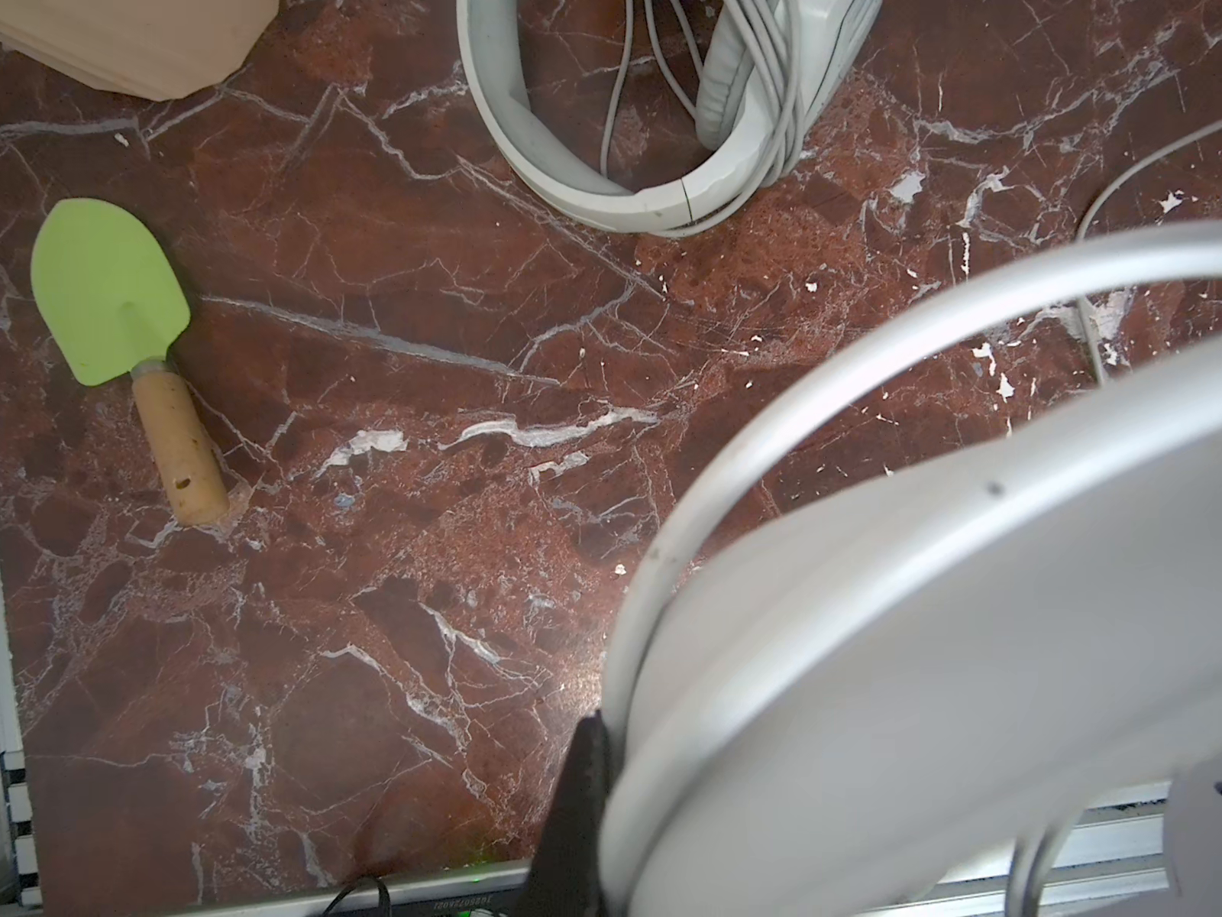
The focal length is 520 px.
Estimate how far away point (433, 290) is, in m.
0.296
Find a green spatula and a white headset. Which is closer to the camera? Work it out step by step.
Green spatula: pixel (109, 297), depth ≈ 28.5 cm
White headset: pixel (791, 43), depth ≈ 20.7 cm
Comparison: 20.7 < 28.5
Closer: white headset
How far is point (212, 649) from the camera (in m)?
0.296
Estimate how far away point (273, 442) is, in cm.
29.6
